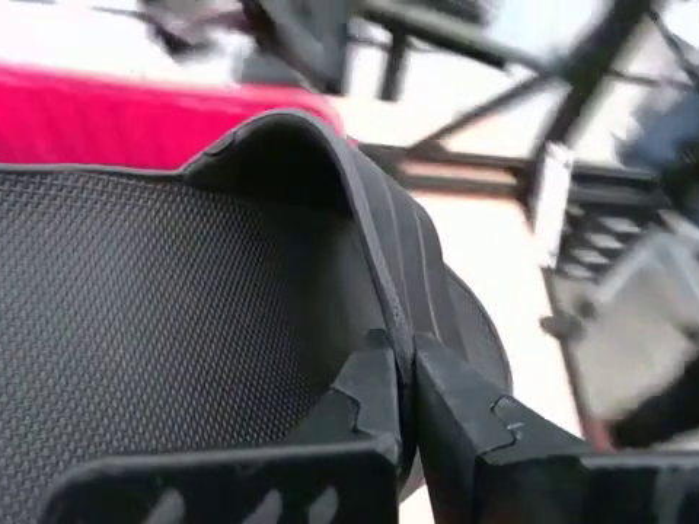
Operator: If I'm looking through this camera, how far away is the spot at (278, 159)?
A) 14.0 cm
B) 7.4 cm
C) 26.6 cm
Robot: A
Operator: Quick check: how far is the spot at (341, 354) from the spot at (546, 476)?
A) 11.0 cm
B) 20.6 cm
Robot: A
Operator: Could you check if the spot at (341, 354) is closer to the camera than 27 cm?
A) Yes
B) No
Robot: A
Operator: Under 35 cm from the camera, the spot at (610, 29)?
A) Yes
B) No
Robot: B
